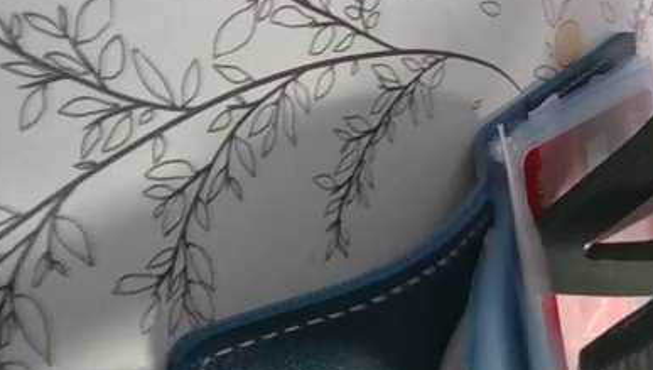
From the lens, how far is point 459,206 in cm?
14.4

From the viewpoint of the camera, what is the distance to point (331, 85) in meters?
0.12

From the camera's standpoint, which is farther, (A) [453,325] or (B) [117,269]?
(A) [453,325]

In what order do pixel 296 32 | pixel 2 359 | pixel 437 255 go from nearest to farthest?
1. pixel 2 359
2. pixel 296 32
3. pixel 437 255

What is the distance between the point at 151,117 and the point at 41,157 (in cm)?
1.4

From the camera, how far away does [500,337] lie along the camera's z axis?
0.14 m

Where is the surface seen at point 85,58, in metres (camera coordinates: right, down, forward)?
(-0.026, -0.014, 0.088)

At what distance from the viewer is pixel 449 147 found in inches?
5.48

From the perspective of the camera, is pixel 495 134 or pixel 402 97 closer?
pixel 402 97

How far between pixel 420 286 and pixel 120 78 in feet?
0.22

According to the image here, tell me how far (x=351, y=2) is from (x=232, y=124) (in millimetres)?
29

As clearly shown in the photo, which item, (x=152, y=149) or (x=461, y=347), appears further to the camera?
(x=461, y=347)

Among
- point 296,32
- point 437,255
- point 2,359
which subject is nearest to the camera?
point 2,359

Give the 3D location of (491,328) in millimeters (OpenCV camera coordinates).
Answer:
(32, 27, 136)

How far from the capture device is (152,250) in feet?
0.32

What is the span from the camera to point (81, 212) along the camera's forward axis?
9.0cm

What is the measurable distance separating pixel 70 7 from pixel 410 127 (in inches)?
2.43

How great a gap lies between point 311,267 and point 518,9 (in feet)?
0.24

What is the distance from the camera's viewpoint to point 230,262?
0.11 meters

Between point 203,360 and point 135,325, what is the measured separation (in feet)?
0.04

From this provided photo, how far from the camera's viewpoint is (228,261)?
0.11 metres

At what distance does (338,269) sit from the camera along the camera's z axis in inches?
4.79

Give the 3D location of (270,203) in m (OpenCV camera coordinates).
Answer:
(-0.007, 0.003, 0.110)
